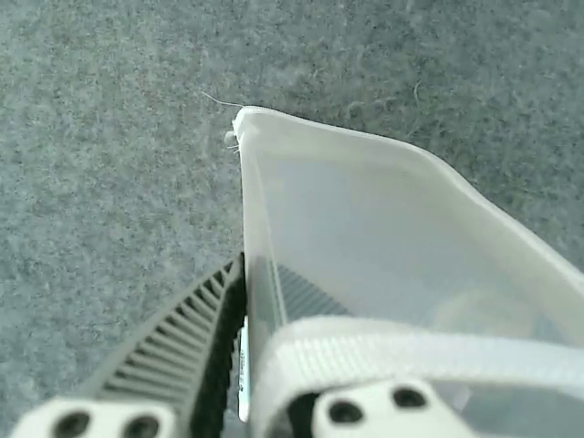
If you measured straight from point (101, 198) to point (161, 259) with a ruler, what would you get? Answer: 0.05 metres
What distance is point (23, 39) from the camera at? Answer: 0.26 metres
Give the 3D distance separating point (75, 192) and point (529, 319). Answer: 0.29 metres
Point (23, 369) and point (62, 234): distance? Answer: 0.09 metres
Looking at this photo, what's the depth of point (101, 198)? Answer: 0.26 metres
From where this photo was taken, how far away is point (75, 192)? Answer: 0.26 metres
